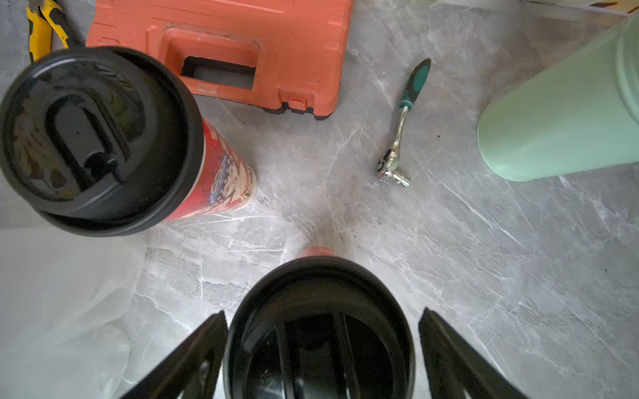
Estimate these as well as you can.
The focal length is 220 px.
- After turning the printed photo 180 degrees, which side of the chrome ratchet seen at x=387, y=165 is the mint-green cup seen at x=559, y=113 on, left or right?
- left
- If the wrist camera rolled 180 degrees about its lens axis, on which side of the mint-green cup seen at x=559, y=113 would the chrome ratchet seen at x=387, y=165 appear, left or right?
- right
